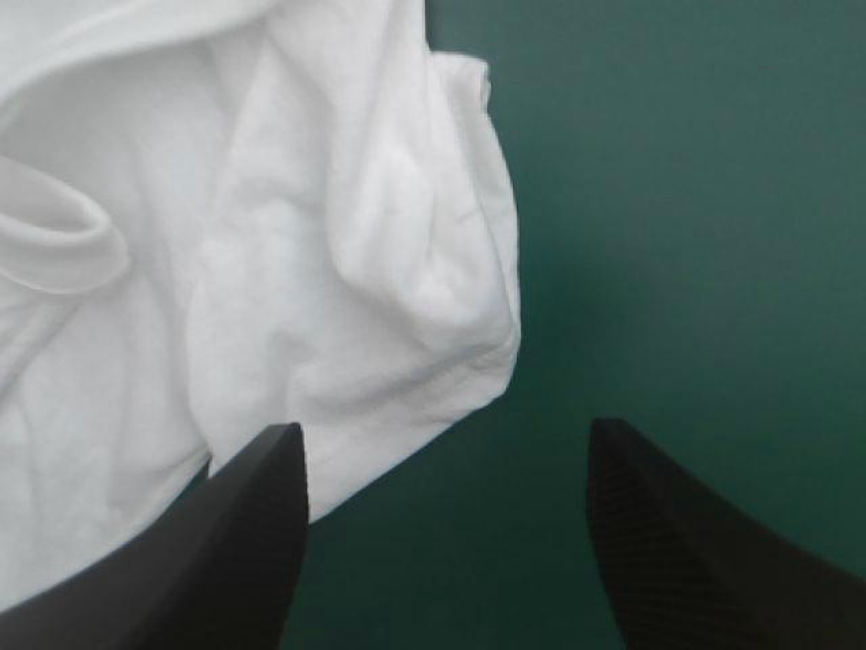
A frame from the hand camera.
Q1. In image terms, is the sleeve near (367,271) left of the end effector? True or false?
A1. true

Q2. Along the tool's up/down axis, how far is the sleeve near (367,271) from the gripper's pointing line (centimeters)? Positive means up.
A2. 1.7

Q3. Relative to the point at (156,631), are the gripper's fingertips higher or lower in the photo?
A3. higher

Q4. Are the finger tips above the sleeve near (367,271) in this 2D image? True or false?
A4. false

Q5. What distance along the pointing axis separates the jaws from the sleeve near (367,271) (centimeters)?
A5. 6.1

